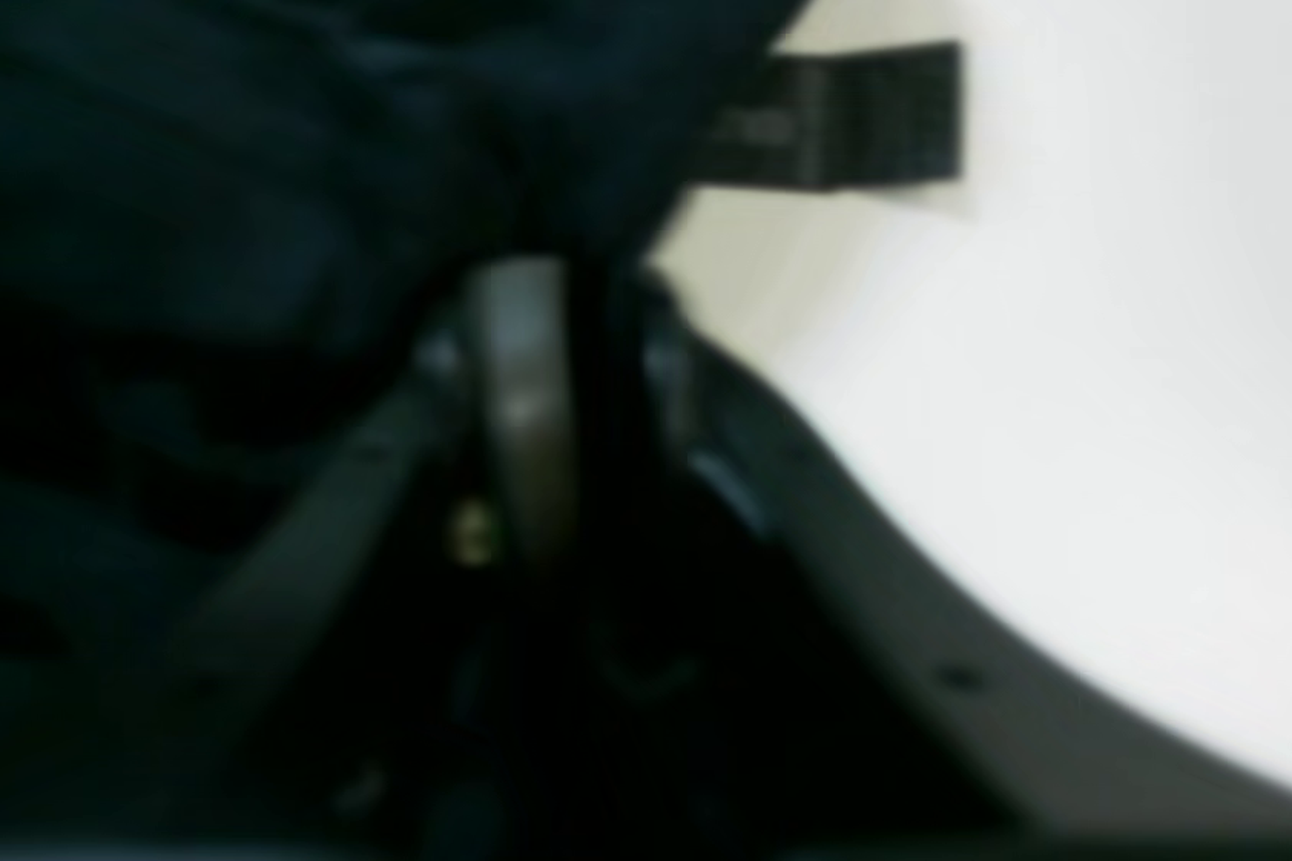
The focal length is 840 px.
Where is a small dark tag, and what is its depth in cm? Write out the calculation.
Pixel: (833, 120)
Endpoints: (824, 54), (831, 190)
Size in the image = √((831 − 824)² + (190 − 54)²) = 136 px
Actual size ≈ 1.9 cm
Distance from the camera = focal length × actual size / size in the image = 840 × 1.9 / 136 = 11.7 cm
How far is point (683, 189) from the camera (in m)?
0.115
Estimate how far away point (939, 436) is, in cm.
12.0
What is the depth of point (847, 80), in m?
0.122
